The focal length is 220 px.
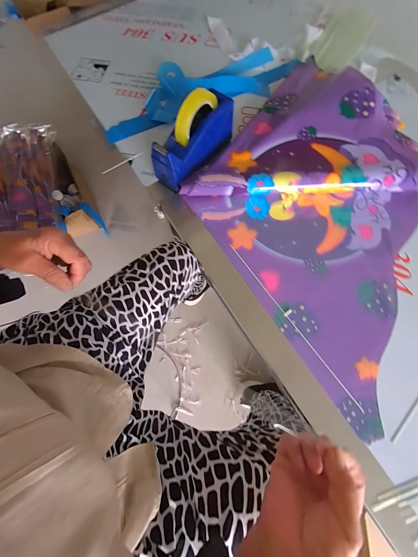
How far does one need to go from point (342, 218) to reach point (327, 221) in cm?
3.5

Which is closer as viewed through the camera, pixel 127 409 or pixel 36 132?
pixel 127 409

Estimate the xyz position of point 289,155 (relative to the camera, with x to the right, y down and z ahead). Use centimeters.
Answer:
(17.2, -26.6, 45.4)

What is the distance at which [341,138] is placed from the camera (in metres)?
0.460

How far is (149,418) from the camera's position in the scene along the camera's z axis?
0.372 metres

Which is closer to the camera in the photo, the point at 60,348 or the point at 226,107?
the point at 60,348

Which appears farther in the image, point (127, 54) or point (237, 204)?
point (127, 54)

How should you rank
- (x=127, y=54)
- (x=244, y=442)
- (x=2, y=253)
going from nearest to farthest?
(x=2, y=253), (x=244, y=442), (x=127, y=54)

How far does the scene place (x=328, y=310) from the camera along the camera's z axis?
16.76 inches

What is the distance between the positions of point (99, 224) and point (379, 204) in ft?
3.133

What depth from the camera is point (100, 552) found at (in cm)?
18.7

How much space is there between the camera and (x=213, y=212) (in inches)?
18.60

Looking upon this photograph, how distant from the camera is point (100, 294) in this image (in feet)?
1.206

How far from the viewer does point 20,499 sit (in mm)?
155

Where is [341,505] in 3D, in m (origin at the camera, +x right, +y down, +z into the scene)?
(0.111, 0.190, 0.200)

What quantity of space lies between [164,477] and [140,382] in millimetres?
137

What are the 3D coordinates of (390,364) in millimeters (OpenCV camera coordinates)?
(327, 152, 413)

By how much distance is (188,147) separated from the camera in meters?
0.424

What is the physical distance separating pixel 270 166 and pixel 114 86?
0.514 meters

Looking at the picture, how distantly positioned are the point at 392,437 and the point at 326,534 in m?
0.276

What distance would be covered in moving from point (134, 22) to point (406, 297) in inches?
41.83

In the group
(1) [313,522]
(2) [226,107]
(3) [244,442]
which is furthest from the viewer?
(2) [226,107]

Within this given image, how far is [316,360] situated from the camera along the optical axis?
15.86 inches
